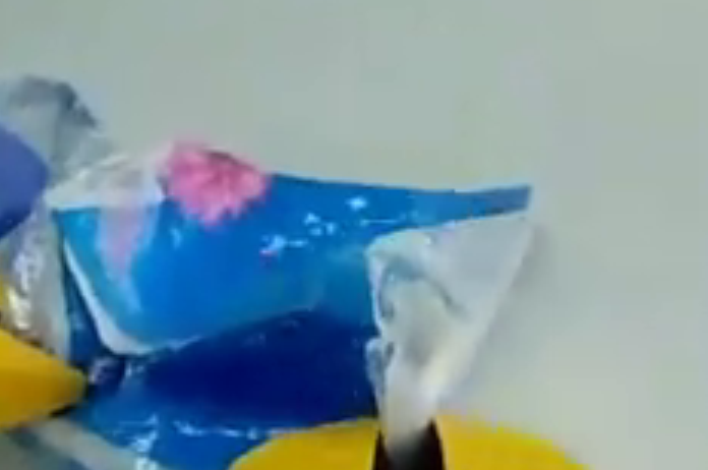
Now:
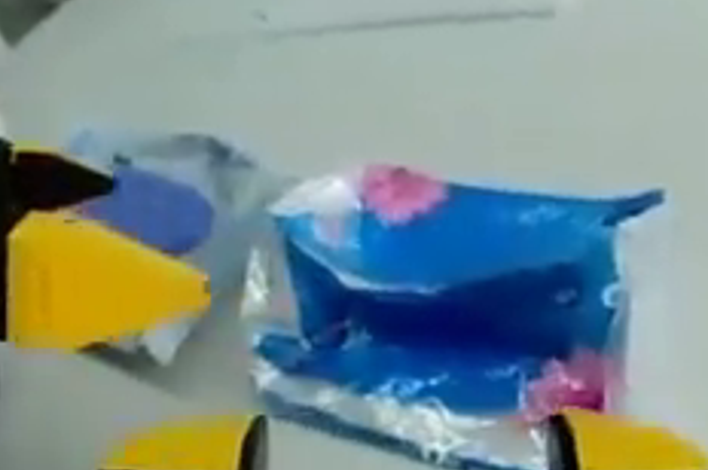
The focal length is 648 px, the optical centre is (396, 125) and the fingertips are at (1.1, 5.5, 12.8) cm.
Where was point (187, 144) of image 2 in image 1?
[40, 90]
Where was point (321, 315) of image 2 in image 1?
[94, 345]
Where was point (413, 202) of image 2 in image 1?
[224, 198]
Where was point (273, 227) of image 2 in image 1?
[54, 226]
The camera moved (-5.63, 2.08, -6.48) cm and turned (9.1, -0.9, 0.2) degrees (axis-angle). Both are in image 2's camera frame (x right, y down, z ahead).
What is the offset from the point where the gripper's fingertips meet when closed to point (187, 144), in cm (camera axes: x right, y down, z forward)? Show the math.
Same point in image 1: (40, 90)
Lens distortion: too large to triangulate
Depth by eye ≈ 35.8 cm
Right of the camera ≈ -12.0 cm
Down from the camera ≈ 1.1 cm
Offset = (right, down, depth) − fingertips = (-12.0, 1.1, 35.8) − (1.1, 5.5, 12.8) = (-13.1, -4.4, 23.0) cm
If I closed now, would that point be between the fingertips? no
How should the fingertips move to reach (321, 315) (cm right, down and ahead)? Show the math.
Same point in image 1: (94, 345)
Lens distortion: too large to triangulate
Depth by eye ≈ 22.3 cm
Right of the camera ≈ -2.6 cm
Down from the camera ≈ 6.8 cm
Offset = (right, down, depth) − fingertips = (-2.6, 6.8, 22.3) − (1.1, 5.5, 12.8) = (-3.7, 1.3, 9.5) cm
If I closed now, would that point be between the fingertips? no
